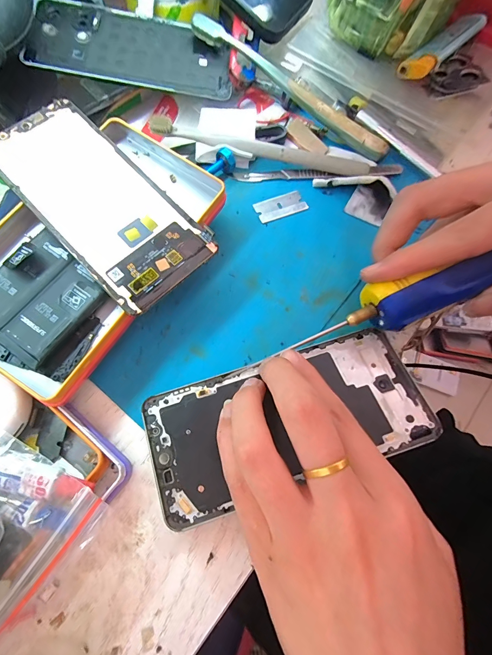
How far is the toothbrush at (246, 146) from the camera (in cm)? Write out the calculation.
Edge pixels: (149, 124), (368, 172)
Real size across the view ≈ 17.4 cm
Size in the image = √((368 - 149)² + (172 - 124)²) = 224 px
Focal length ≈ 310 px
Distance from the camera = focal length · real size / size in the image = 310 · 17.4 / 224 = 24.1 cm
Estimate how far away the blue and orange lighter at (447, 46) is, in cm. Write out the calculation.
Edge pixels: (400, 79), (485, 15)
Real size across the view ≈ 8.2 cm
Size in the image = √((485 - 400)² + (79 - 15)²) = 106 px
Distance from the camera = focal length · real size / size in the image = 310 · 8.2 / 106 = 24.0 cm
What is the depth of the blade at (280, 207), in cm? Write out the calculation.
Edge pixels: (258, 218), (306, 202)
Real size across the view ≈ 3.8 cm
Size in the image = √((306 - 258)² + (218 - 202)²) = 51 px
Distance from the camera = focal length · real size / size in the image = 310 · 3.8 / 51 = 23.1 cm
